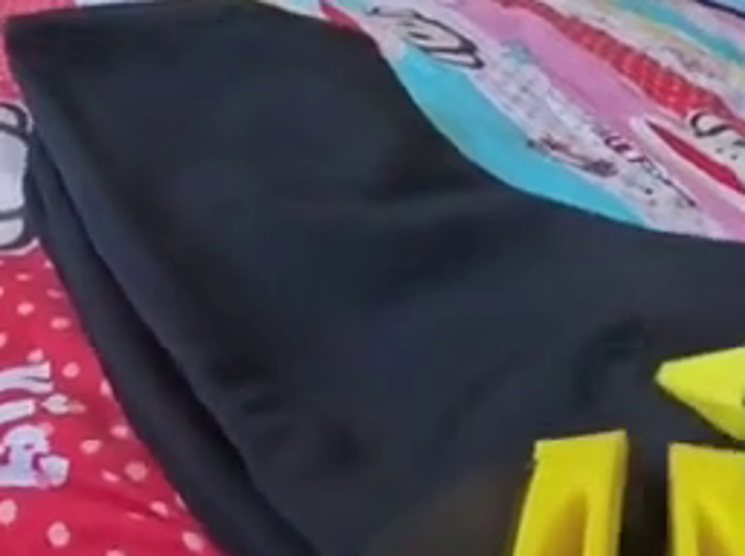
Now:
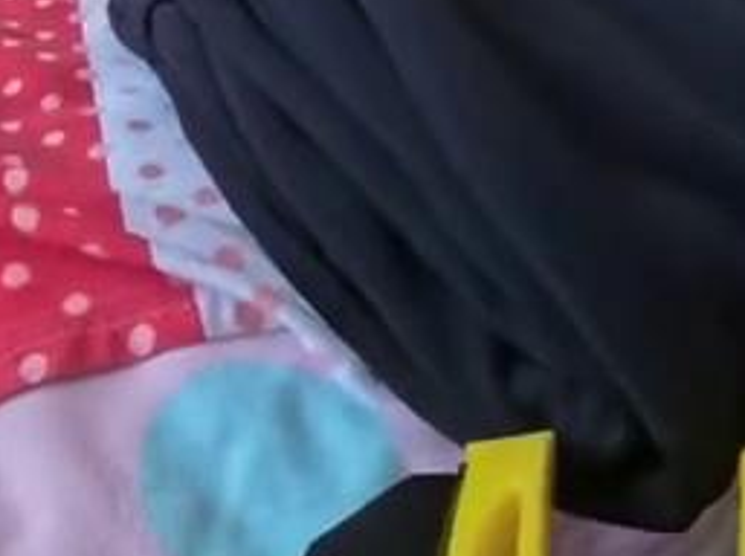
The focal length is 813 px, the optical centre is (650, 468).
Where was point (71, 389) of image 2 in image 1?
out of view
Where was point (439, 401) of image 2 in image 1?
out of view
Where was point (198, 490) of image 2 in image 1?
out of view
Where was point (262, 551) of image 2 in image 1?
out of view
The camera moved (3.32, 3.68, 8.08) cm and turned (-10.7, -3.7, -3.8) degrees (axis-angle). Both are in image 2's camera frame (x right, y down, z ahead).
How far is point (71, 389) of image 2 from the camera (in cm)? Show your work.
In image 1: out of view, so can't triangulate
Estimated depth ~ 19.1 cm
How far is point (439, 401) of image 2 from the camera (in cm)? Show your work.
In image 1: out of view, so can't triangulate
Estimated depth ~ 22.4 cm
